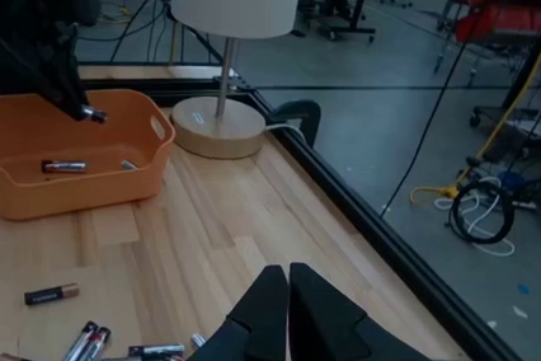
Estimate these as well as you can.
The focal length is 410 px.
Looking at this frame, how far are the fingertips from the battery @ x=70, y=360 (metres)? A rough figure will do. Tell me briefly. Looks like 0.26 meters.
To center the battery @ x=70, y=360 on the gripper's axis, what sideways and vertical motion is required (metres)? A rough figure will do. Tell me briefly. Shift 0.13 meters to the left and 0.16 meters down.
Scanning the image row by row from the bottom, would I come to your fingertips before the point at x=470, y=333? No.
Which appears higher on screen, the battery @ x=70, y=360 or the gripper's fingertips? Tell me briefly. In the image, the gripper's fingertips appear higher than the battery @ x=70, y=360.
